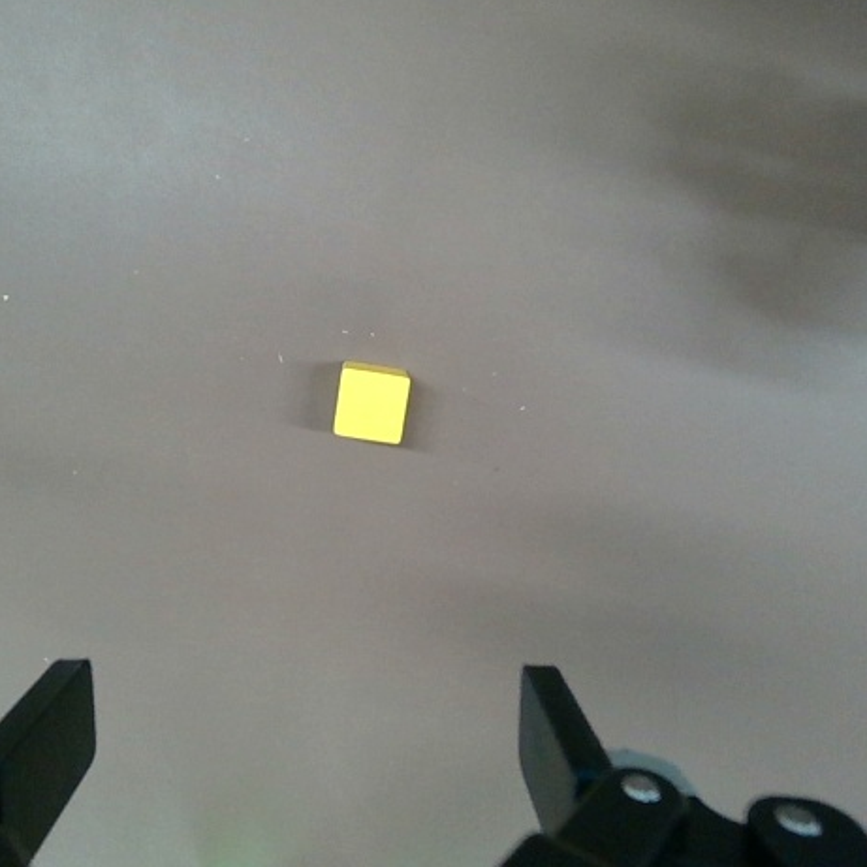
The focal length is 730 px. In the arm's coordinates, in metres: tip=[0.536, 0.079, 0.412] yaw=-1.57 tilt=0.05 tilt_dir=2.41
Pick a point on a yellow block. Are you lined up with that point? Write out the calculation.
Yellow block: pixel (371, 397)
Spot straight below the gripper: (359, 423)
Gap right in the image ≈ 0.009 m
Gap up in the image ≈ 0.019 m
Image right, in the arm's axes = (cos(yaw), sin(yaw)) = (cos(-1.57), sin(-1.57)) = (0.001, -1.000)
Image up, in the arm's axes = (-sin(yaw), cos(yaw)) = (1.000, 0.001)
Move = gap right × image right + gap up × image up = 0.009 × (0.001, -1.000) + 0.019 × (1.000, 0.001) = (0.019, -0.009) m
Goal = tip + move = (0.536, 0.079) + (0.019, -0.009) = (0.555, 0.070) m
Length of the move = √(0.019² + (-0.009)²) = 0.021 m
Lined up (within 0.02 m)? 0.021 ≥ 0.02, so no
